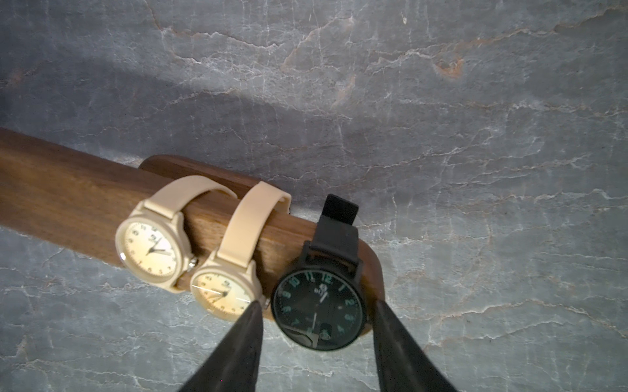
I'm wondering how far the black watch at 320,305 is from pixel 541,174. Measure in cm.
18.1

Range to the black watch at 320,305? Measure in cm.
9.1

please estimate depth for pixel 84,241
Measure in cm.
11.3

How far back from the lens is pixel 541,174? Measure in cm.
15.7

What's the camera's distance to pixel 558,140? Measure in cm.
15.4

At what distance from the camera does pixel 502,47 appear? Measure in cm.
15.2

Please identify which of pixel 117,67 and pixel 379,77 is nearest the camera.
pixel 379,77

